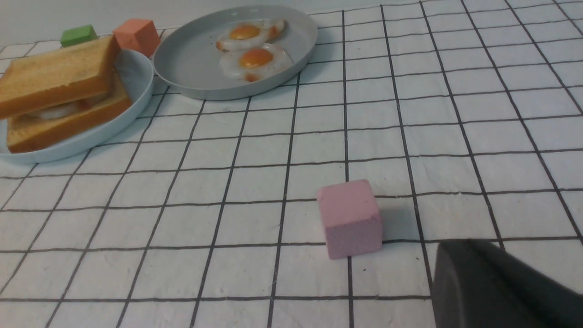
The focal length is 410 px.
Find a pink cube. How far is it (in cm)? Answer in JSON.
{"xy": [347, 202], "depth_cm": 25.8}
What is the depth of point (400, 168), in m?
0.322
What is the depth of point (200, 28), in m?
0.521
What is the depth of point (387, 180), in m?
0.315
